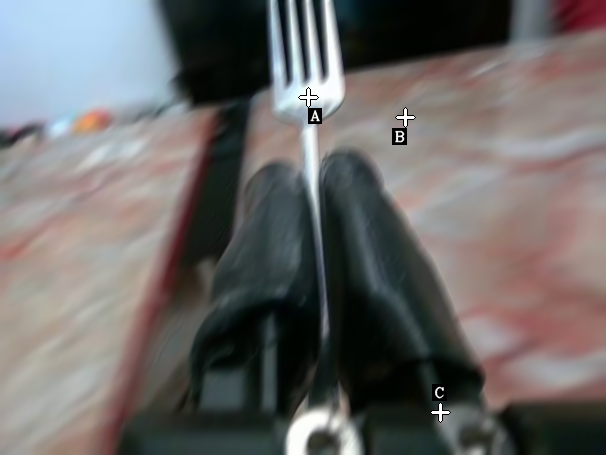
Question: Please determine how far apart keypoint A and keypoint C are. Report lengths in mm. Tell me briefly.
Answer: The direct distance between keypoint A and keypoint C works out to 93mm.

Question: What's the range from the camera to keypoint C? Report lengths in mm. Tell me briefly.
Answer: Keypoint C lies at roughly 61mm from the camera.

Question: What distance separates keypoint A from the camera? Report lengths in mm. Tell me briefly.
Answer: The distance between the lens and keypoint A is 119mm.

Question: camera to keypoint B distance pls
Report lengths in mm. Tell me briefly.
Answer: From where the picture was taken, keypoint B is about 513mm away.

